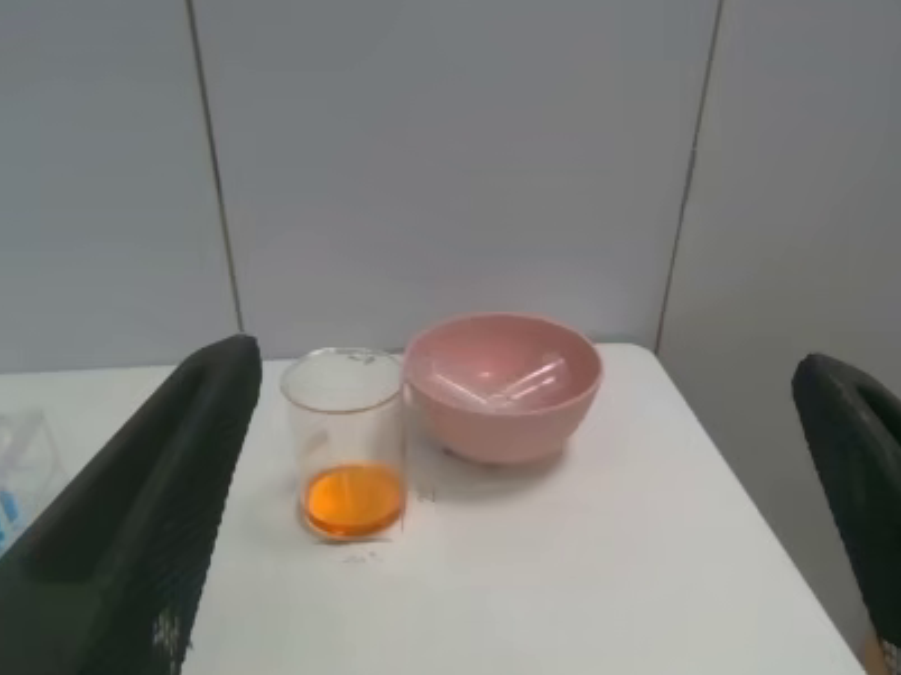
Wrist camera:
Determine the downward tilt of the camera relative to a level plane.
29 deg
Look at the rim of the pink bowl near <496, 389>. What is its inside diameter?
0.14 m
